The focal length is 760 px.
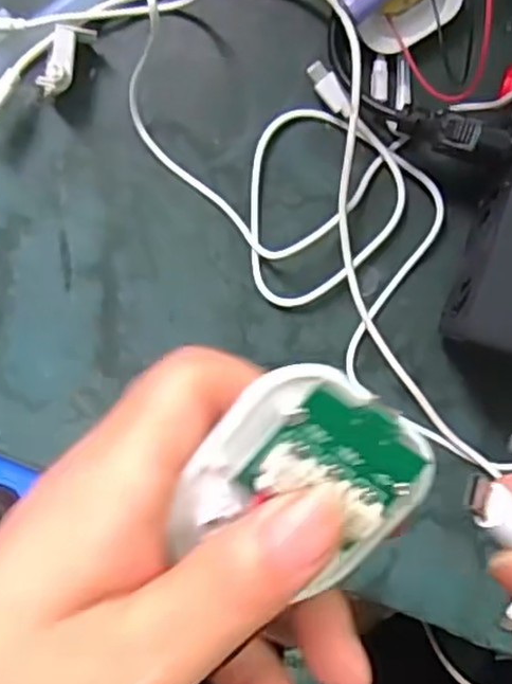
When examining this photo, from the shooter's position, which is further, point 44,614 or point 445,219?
point 445,219

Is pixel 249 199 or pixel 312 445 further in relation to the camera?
pixel 249 199

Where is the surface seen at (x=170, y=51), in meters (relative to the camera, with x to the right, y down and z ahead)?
(-0.040, -0.136, 0.358)

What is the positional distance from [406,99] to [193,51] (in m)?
0.10

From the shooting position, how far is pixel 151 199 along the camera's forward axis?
14.20 inches

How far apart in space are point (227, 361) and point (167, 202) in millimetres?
205

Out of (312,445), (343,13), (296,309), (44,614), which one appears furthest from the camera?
(296,309)

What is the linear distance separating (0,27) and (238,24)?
10.6cm

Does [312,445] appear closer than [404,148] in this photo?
Yes

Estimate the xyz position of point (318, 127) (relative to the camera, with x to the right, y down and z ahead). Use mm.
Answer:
(29, -100, 351)

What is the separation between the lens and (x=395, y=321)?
0.35 m

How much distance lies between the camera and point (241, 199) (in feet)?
1.16

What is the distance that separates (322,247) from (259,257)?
3.0 cm

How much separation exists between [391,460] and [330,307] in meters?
0.20

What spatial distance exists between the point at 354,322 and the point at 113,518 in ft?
0.74

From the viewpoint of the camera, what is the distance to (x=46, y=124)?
0.36 m

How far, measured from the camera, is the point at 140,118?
352 millimetres

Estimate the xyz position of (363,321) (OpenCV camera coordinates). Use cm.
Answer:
(5.0, -1.0, 35.0)

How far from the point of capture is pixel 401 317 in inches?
13.87

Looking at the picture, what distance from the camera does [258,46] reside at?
0.35 metres

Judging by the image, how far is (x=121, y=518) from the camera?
0.14 m

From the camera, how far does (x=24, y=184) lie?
0.37m

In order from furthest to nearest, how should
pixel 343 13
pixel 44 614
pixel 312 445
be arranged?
1. pixel 343 13
2. pixel 312 445
3. pixel 44 614
